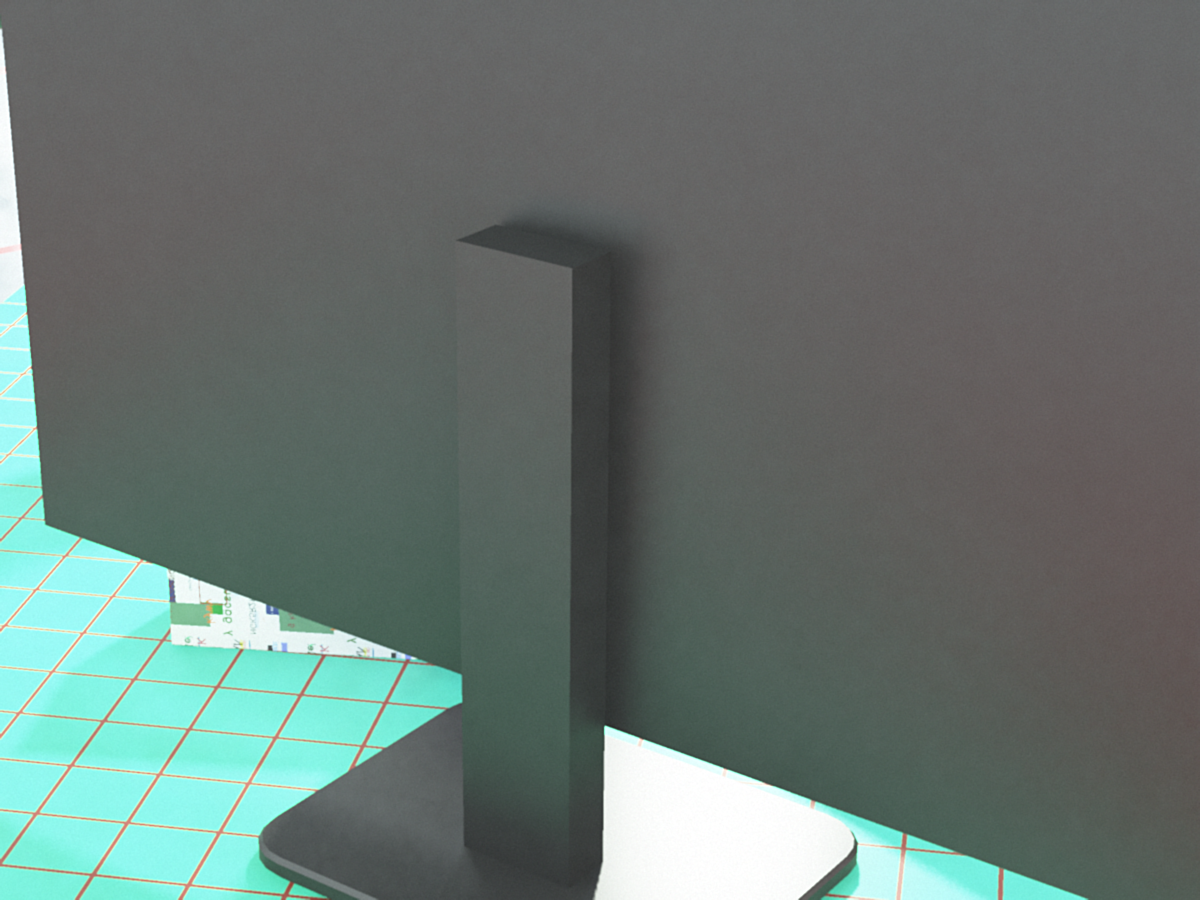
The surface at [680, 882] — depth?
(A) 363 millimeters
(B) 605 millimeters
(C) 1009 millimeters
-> (C) 1009 millimeters
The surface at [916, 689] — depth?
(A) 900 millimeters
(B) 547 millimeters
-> (A) 900 millimeters
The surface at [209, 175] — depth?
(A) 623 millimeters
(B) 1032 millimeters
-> (B) 1032 millimeters
